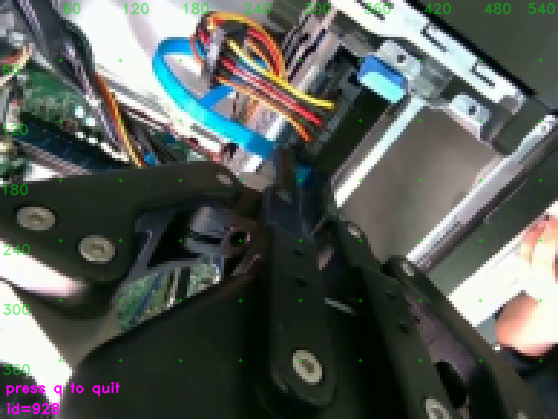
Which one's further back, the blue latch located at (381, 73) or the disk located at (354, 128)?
The disk is deeper.
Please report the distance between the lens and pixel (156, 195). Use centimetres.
I'd say 9.3cm.
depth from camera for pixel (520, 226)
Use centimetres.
It's 15.6cm away.
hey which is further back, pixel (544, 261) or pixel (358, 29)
Pixel (544, 261) lies farther out.
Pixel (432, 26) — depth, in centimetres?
Looks like 11.8cm.
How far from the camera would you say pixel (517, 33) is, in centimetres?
I'd say 11.7cm.
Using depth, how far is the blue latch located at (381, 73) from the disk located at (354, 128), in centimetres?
Just about 2.6cm.
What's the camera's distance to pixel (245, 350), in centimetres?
I'd say 7.3cm.
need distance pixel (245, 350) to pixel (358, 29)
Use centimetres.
The distance is about 11.3cm.
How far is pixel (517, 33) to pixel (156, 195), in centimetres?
Roughly 11.5cm in a straight line.
